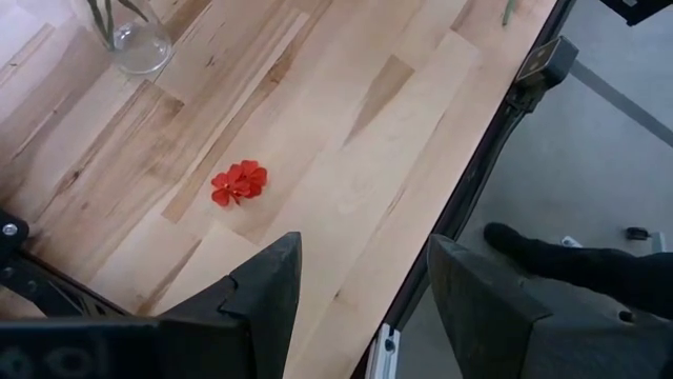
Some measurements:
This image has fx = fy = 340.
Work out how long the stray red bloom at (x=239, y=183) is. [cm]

5.5cm

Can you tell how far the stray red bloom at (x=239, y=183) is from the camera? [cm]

31.5cm

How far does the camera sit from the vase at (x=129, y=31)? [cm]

32.3cm

